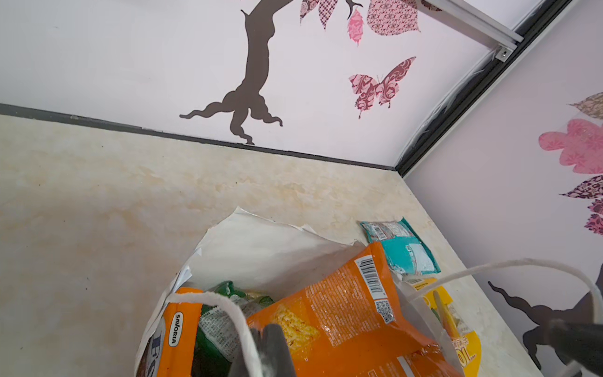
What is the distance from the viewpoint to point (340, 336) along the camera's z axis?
241mm

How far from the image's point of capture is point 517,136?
0.84 meters

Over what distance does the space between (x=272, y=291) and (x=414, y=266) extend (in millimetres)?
475

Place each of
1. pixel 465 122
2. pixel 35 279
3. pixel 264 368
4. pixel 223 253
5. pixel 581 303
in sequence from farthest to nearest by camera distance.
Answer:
pixel 465 122 → pixel 581 303 → pixel 35 279 → pixel 223 253 → pixel 264 368

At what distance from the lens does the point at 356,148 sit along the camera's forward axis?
0.95m

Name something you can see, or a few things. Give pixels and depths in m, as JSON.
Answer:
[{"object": "large orange packet", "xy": [362, 339], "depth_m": 0.239}]

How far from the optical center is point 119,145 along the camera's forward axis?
52.6 cm

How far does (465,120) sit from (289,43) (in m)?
0.58

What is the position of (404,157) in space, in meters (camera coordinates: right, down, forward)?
(0.325, -0.097, 1.066)

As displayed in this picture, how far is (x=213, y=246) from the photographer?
244 mm

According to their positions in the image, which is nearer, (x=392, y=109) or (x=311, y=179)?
(x=311, y=179)

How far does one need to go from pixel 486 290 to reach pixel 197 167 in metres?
0.79

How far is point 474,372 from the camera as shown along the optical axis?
1.911 feet

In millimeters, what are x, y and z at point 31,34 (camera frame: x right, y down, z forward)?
(-420, -223, 418)

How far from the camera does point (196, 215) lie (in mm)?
521

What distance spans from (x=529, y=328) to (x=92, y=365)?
35.76 inches

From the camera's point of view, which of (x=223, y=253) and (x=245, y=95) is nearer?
(x=223, y=253)

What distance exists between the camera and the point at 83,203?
1.400 ft
